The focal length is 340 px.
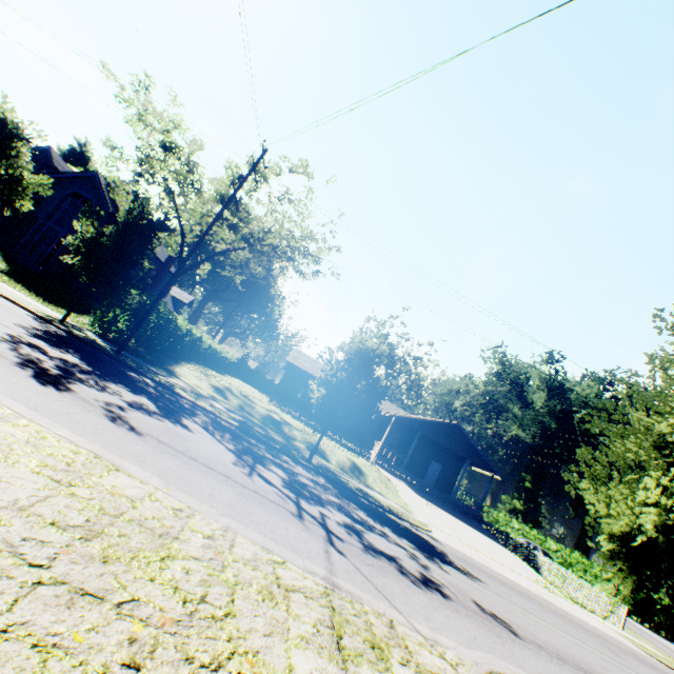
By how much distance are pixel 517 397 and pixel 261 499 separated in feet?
273

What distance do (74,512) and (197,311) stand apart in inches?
3205

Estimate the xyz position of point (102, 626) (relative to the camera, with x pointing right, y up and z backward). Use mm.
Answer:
(-1646, -2031, -2367)

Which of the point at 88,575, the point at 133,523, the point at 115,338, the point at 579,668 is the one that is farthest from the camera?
the point at 115,338

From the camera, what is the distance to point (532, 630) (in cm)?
861

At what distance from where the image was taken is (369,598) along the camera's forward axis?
16.9 ft

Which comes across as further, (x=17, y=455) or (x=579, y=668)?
(x=579, y=668)

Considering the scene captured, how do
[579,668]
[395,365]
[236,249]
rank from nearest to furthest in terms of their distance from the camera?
[579,668], [236,249], [395,365]

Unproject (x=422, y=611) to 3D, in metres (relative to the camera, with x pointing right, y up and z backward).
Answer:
(1.48, -4.73, -5.81)

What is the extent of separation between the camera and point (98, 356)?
12172 mm

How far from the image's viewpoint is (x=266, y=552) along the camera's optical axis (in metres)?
4.75

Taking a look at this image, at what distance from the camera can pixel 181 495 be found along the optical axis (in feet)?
16.4

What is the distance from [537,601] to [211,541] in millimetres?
14810

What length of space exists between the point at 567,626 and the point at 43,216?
38292 millimetres

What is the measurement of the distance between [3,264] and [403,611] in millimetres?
28450

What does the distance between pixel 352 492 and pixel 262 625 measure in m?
11.4

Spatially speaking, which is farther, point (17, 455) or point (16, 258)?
point (16, 258)

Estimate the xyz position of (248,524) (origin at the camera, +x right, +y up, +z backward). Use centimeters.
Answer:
(-139, -295, -528)

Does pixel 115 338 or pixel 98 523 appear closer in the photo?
pixel 98 523

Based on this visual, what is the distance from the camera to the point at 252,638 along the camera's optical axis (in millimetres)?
2980

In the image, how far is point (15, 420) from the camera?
4.41m

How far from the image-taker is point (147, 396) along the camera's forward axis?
1024 centimetres

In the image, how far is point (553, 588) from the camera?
63.8 ft
